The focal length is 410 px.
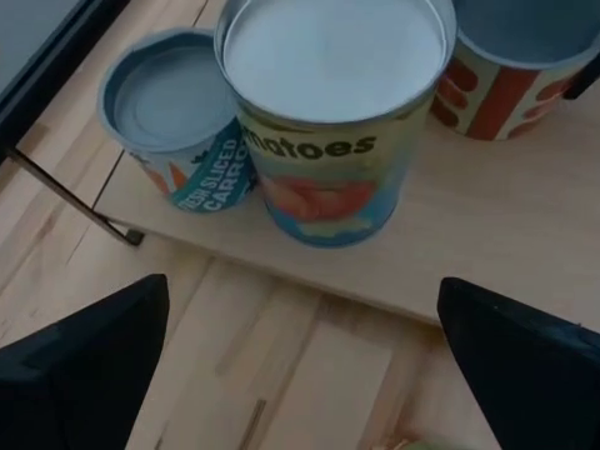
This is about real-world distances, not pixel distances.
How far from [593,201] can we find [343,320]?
0.133 m

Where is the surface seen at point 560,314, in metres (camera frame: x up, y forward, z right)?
(-0.038, 0.178, 0.111)

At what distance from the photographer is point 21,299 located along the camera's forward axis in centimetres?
23.9

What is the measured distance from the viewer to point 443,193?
20.2cm

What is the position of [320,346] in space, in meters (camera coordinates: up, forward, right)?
(-0.066, 0.220, 0.011)

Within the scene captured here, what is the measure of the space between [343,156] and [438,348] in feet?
0.463

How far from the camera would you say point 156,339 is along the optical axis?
9.4cm

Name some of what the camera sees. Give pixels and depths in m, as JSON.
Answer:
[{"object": "tomato can", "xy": [335, 119], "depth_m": 0.105}]

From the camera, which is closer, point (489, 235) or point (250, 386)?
point (489, 235)

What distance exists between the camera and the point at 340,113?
0.106 meters

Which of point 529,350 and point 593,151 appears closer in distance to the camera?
point 529,350

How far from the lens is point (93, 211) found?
8.18 inches

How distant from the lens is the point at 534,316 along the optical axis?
0.272ft

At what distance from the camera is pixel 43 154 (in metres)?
0.279

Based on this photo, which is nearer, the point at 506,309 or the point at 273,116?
the point at 506,309

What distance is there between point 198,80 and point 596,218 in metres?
0.191

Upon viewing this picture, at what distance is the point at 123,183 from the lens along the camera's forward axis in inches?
8.40

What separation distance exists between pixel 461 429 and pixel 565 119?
0.165 metres
